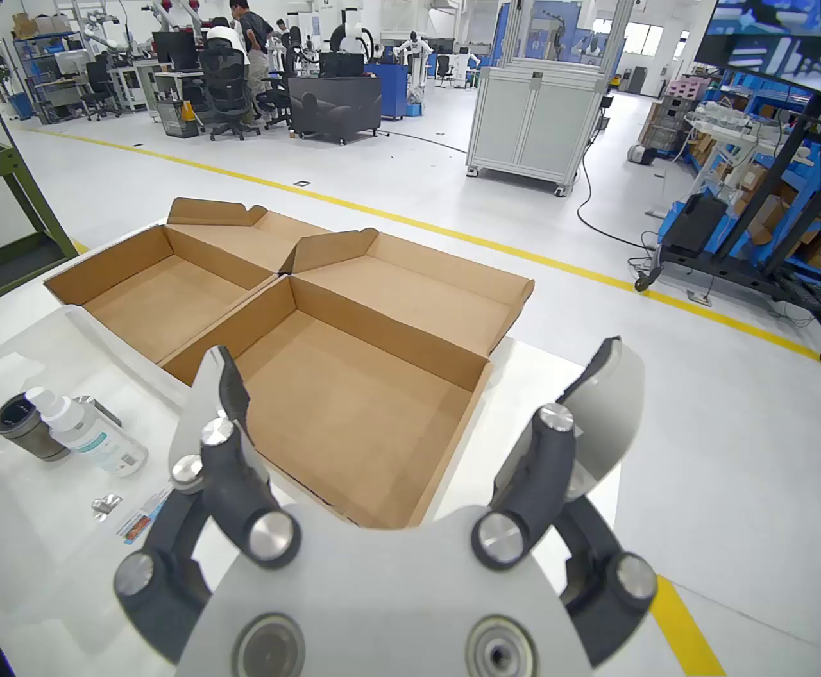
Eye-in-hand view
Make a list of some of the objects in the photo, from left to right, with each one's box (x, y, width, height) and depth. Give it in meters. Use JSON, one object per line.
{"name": "white spray bottle", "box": [25, 387, 123, 90], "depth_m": 0.259}
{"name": "open brown cardboard box", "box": [45, 198, 283, 167], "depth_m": 0.528}
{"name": "black office chair", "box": [81, 60, 42, 61], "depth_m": 3.876}
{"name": "black computer monitor", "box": [153, 31, 45, 40], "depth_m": 3.238}
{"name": "open brown cardboard box", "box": [164, 229, 369, 299], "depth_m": 0.421}
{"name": "black office chair", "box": [199, 46, 61, 94], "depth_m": 3.193}
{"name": "black office chair", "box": [256, 71, 35, 59], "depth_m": 3.573}
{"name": "blue cabinet", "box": [365, 63, 43, 56], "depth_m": 3.482}
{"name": "black office chair", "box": [436, 54, 17, 33], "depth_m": 5.052}

